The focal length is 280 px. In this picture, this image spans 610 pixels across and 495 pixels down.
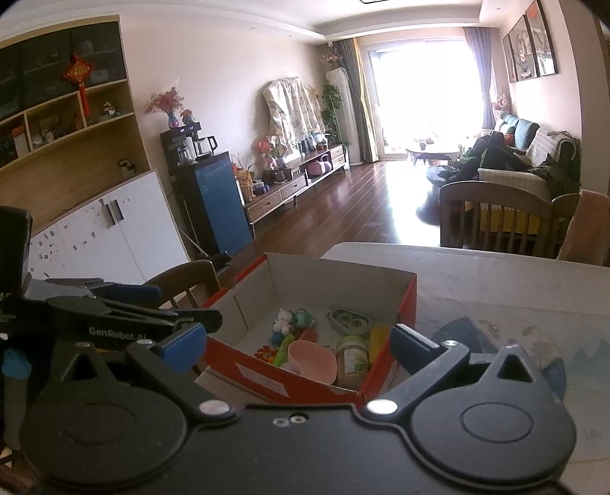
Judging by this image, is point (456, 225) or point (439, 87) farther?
point (439, 87)

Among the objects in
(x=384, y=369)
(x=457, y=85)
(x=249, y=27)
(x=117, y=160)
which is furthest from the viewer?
(x=457, y=85)

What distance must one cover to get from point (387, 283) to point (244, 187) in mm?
2420

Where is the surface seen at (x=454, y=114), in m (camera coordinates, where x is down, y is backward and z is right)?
(-2.357, -3.640, 2.498)

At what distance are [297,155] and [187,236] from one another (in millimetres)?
2025

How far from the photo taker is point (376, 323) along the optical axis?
45.6cm

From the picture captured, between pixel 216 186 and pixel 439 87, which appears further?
pixel 439 87

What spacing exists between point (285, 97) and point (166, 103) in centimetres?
186.4

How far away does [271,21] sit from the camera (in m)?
2.557

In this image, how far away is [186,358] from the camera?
0.102 metres

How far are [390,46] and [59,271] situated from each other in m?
5.211

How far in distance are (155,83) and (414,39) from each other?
397.7 cm

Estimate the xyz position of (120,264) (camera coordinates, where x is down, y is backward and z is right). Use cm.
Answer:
(2.7, -160.9, -117.9)

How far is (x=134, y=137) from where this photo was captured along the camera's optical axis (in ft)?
5.542

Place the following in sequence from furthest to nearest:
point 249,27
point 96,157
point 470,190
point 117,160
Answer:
point 249,27 > point 117,160 > point 96,157 > point 470,190

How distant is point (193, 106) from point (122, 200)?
1261mm

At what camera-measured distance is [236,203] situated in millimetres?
2446

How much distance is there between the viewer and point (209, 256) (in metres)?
2.300

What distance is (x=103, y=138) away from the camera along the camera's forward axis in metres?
1.606

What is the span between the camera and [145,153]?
1.736 meters

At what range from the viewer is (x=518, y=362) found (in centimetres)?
6.7

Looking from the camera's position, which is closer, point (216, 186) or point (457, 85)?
point (216, 186)

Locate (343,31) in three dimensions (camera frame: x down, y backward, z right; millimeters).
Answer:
(-3607, -3364, 690)
